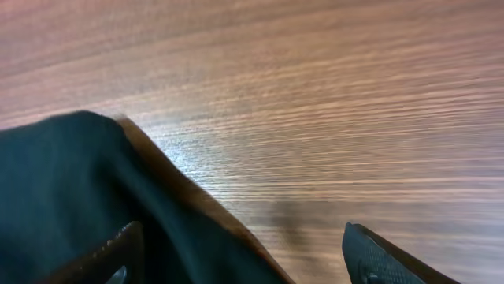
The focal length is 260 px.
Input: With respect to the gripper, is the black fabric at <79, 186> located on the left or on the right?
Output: left
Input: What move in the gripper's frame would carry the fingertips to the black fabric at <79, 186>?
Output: left 126 mm / down 37 mm / forward 83 mm
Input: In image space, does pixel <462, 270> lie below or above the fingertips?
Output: below
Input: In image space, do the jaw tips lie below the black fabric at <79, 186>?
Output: yes
